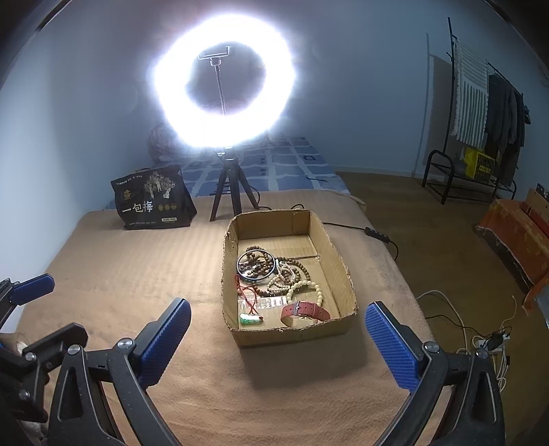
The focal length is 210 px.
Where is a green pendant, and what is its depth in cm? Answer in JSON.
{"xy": [250, 320], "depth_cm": 29.3}
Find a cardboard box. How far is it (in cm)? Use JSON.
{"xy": [343, 271], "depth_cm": 30.7}
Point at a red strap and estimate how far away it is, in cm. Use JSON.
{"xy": [304, 310], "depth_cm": 24.6}
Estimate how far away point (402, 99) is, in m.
1.303
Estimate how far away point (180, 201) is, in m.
0.486
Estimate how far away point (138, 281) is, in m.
0.360
